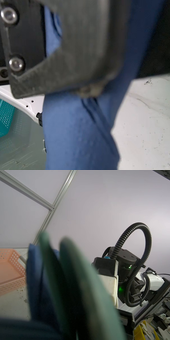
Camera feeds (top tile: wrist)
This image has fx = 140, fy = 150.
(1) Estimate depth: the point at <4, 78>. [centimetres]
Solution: 9.4 cm
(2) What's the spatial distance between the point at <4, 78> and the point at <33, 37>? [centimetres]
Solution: 4.3 cm
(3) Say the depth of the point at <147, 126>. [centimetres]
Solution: 38.5 cm
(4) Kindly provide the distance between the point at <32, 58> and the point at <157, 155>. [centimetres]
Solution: 35.6 cm
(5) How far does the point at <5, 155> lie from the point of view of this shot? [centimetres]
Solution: 52.9 cm
